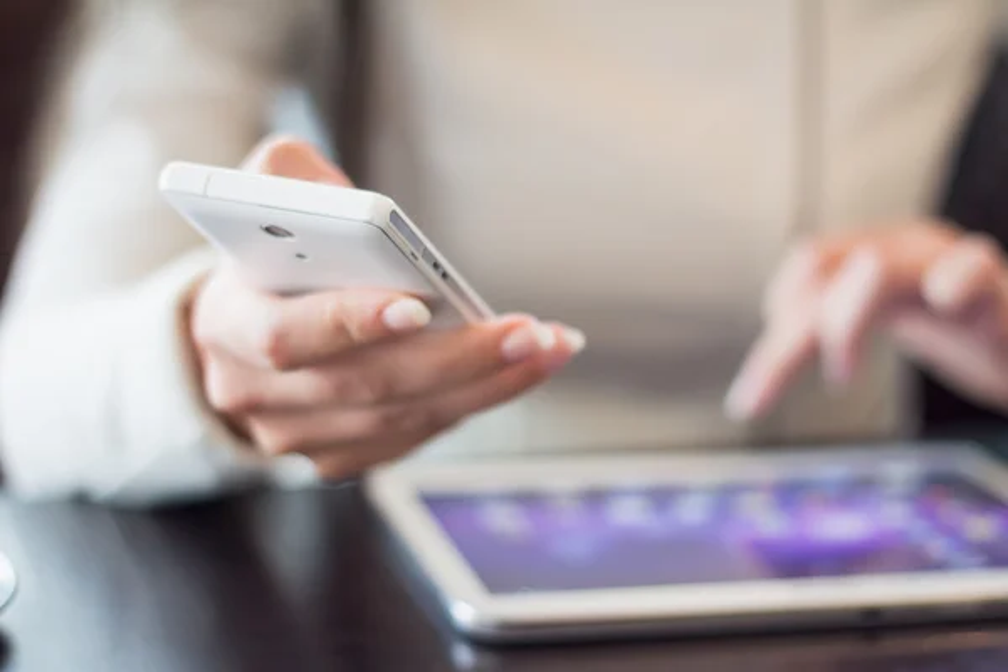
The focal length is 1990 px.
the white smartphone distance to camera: 23 in
